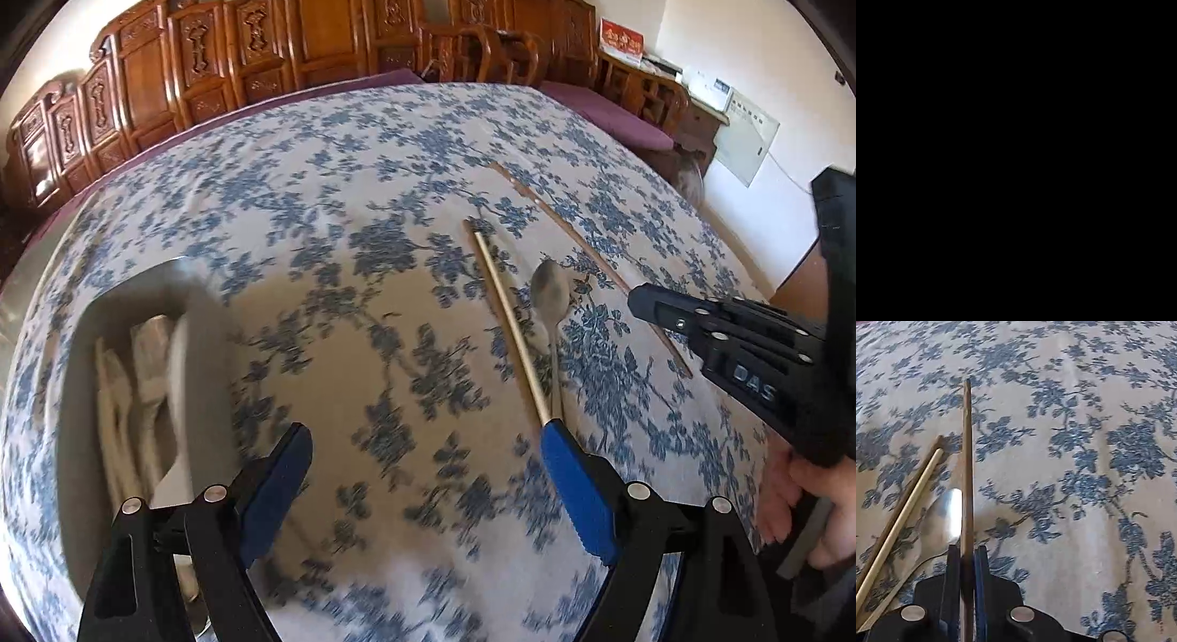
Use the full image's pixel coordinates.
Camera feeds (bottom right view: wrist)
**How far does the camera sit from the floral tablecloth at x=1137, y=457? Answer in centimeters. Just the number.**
21.6

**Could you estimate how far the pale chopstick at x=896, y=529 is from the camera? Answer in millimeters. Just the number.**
180

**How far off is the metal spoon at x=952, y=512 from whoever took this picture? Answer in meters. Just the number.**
0.192

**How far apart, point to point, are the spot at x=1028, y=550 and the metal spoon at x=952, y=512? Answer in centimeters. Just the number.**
5.7

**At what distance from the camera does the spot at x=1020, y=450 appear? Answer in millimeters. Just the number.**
228

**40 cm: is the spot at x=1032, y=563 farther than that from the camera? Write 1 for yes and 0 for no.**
0

